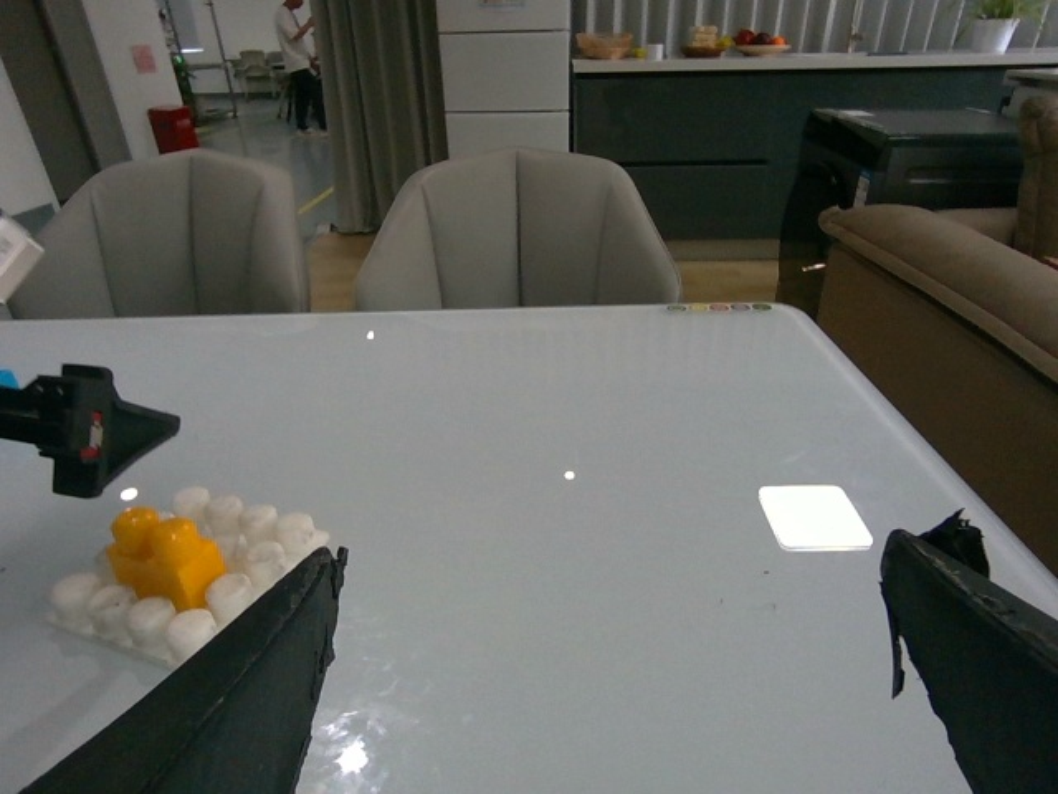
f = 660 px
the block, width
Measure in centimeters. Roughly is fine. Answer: 7 centimeters
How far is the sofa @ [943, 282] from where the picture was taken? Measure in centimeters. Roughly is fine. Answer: 119 centimeters
